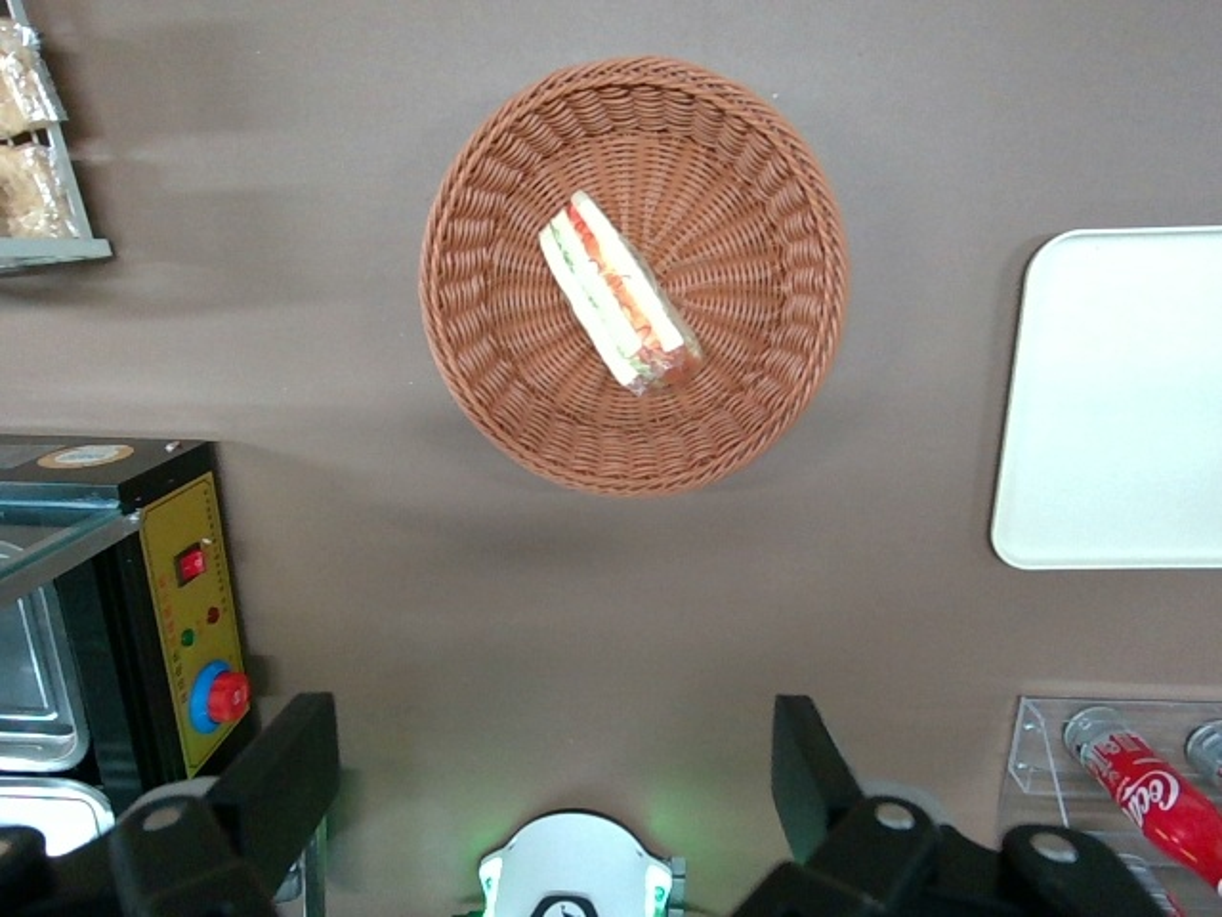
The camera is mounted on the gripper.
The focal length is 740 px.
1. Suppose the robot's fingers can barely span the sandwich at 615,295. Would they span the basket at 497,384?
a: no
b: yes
a: no
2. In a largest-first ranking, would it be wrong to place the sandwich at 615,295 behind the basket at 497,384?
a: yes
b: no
b: no
